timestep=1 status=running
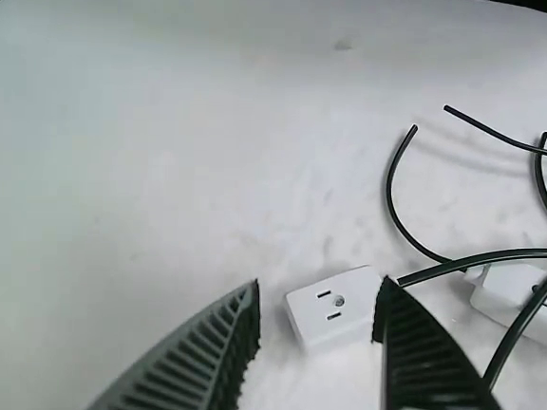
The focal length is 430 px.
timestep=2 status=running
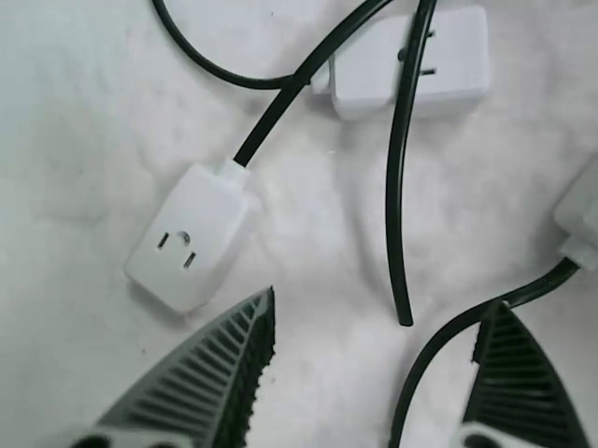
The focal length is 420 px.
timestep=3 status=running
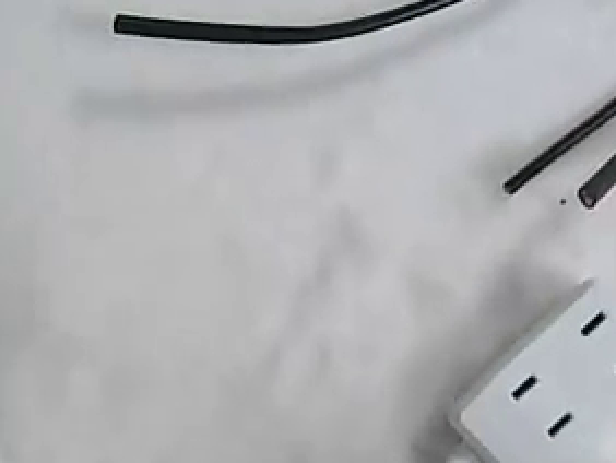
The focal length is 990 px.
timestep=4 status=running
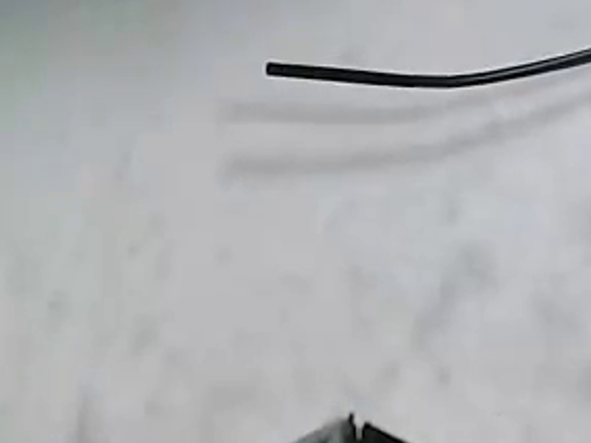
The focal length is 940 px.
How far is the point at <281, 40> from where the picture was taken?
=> Around 0.246 metres.
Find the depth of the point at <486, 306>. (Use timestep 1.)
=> Around 0.188 metres.
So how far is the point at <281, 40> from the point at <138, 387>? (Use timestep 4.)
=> Around 0.097 metres.
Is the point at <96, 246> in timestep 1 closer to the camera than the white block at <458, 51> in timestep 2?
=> Nope.
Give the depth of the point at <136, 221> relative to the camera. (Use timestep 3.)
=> Around 0.232 metres.
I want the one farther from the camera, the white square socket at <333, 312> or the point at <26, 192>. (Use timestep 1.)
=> The point at <26, 192>.
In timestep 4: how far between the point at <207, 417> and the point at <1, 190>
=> Around 0.080 metres.
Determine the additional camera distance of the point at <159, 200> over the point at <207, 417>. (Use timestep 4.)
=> Around 0.032 metres.
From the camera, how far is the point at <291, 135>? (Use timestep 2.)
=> Around 0.140 metres.
